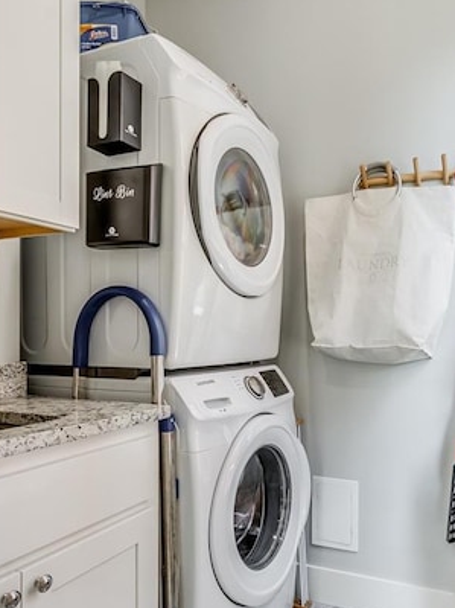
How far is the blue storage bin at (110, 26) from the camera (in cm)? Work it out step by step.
Opposite edges: (79, 29), (148, 29)
Actual size ≈ 23.1 cm
Size in the image = 148 - 79 = 69 px
Focal length ≈ 520 px
Depth = focal length × actual size / size in the image = 520 × 23.1 / 69 = 174.1 cm
